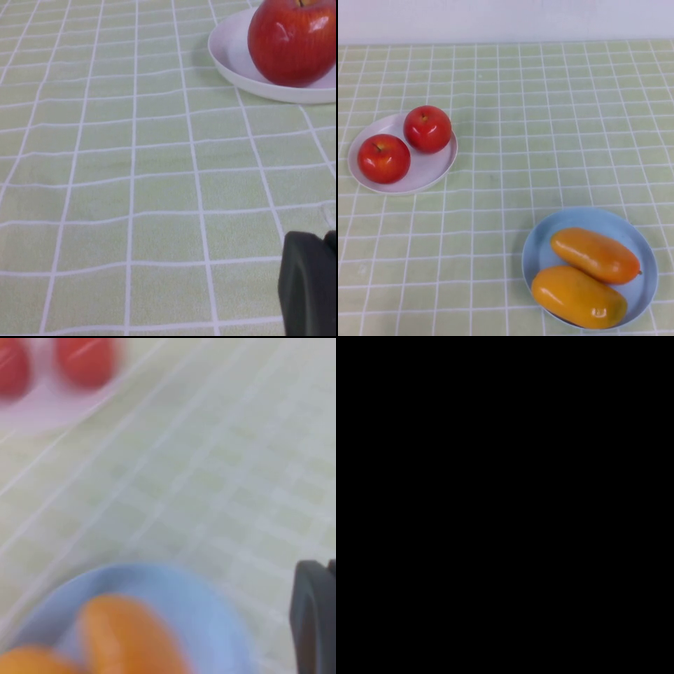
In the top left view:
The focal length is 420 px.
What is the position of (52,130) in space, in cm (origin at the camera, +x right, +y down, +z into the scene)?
(-10.0, -3.2, 36.4)

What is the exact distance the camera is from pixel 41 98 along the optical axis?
0.404 meters

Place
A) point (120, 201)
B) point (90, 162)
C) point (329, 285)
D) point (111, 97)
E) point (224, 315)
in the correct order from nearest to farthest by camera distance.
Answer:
point (329, 285)
point (224, 315)
point (120, 201)
point (90, 162)
point (111, 97)

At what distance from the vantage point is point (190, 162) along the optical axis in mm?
319

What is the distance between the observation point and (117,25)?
51.8 centimetres

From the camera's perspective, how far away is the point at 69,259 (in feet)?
0.854

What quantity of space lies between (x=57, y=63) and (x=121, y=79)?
0.280 feet

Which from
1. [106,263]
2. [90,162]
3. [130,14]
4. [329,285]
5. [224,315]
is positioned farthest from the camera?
[130,14]

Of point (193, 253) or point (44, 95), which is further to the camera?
point (44, 95)

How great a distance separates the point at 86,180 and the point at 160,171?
0.183ft

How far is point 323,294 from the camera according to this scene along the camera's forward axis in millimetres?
77

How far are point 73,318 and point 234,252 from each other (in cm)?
10.1

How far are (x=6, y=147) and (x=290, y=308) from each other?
0.983 feet

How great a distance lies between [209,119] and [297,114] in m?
0.072

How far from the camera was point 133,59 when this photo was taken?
17.69 inches

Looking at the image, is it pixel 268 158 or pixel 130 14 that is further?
pixel 130 14

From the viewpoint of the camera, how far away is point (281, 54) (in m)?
0.348

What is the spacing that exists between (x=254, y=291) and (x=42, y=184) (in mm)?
171

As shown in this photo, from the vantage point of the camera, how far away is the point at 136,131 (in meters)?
0.354

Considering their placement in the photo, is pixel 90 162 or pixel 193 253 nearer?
pixel 193 253

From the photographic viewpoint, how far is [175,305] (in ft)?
0.763

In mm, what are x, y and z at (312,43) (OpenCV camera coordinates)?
(112, -96, 336)

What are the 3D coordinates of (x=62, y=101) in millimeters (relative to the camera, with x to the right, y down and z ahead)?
(-100, -62, 397)
